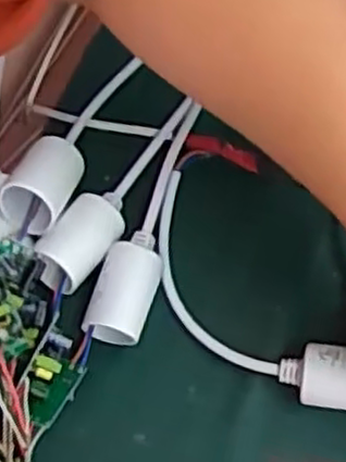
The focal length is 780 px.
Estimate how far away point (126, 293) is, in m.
0.359
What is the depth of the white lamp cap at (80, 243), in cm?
37.5
